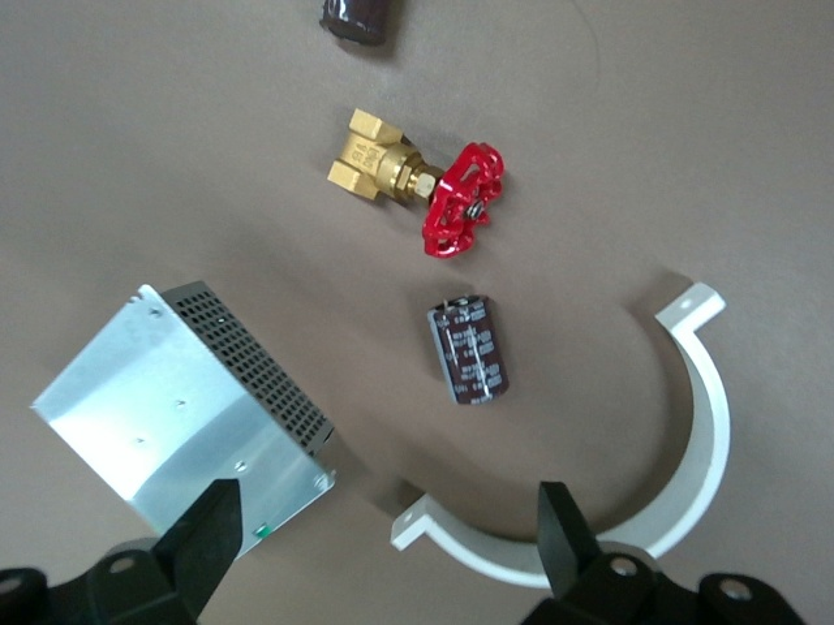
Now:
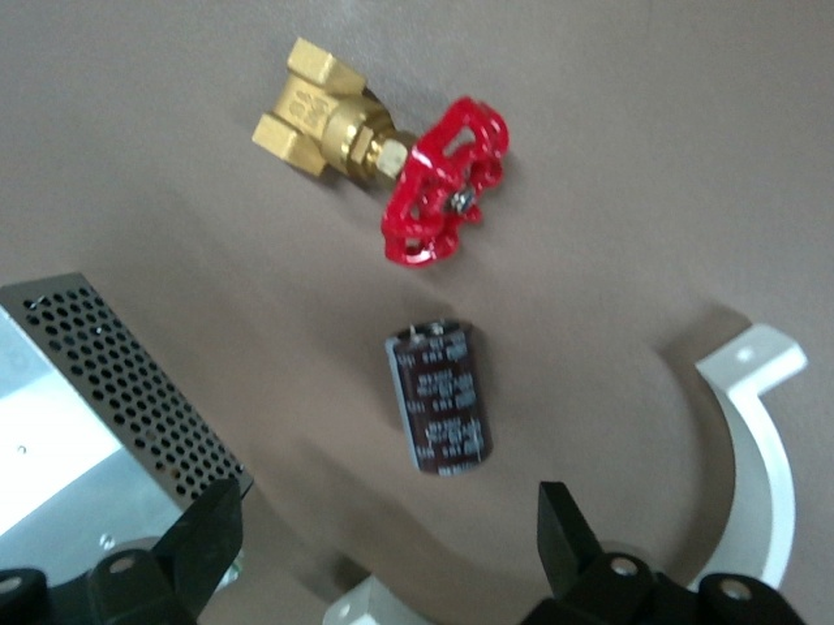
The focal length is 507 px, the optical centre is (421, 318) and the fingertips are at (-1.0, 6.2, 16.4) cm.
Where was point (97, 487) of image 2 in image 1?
[233, 427]
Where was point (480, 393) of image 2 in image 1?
[497, 344]
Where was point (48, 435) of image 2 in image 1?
[199, 393]
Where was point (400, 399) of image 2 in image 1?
[440, 351]
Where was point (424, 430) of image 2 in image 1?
[459, 372]
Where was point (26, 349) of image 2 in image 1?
[184, 333]
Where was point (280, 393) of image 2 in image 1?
[351, 358]
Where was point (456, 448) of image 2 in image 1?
[482, 383]
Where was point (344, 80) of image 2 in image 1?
[389, 134]
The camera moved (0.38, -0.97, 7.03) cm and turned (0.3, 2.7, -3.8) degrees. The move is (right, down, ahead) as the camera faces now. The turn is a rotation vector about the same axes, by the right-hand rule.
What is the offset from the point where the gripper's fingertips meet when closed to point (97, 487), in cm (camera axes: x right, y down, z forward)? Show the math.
Same point in image 1: (233, 427)
Lens distortion: small
With the camera's turn undone = (233, 427) rotated by (-0.3, -2.7, 3.8) degrees = (198, 418)
Shift in x = 198 - 97 = 101 px
Pixels from centre = 198 - 421 = -223 px
Depth = (focal length * move right - pixels from centre * move ahead) / shift = (507 * 0.38 - (-223) * 7.03) / 101 = (192.66 - (-1567.69)) / 101 = 1760.35 / 101 = 17.4 cm
Right of the camera: about -11.3 cm
Down from the camera: about 5.9 cm
Offset = (right, down, depth) - fingertips = (-11.3, 5.9, 17.4) - (-1.0, 6.2, 16.4) = (-10.3, -0.3, 1.0) cm
Would the fingertips close on that exact spot? no
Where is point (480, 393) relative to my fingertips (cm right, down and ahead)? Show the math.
Same point in image 1: (497, 344)
Lens distortion: small
With the camera's turn undone = (497, 344) rotated by (-0.3, -2.7, 3.8) degrees = (471, 351)
Shift in y = 351 - 393 = -42 px
Pixels from centre = 351 - 318 = 33 px
Depth = (focal length * move down - pixels from centre * move ahead) / shift = (507 * (-0.97) - 33 * 7.03) / (-42) = (-491.79 - 231.99) / (-42) = -723.78 / (-42) = 17.2 cm
Right of the camera = (x - centre x) * depth / focal length = (480 - 421) * 17.2 / 507 = 2.0 cm
Down from the camera = (y - centre y) * depth / focal length = (393 - 318) * 17.2 / 507 = 2.5 cm
Offset = (right, down, depth) - fingertips = (2.0, 2.5, 17.2) - (-1.0, 6.2, 16.4) = (3.0, -3.7, 0.8) cm
Would the fingertips close on that exact spot? no
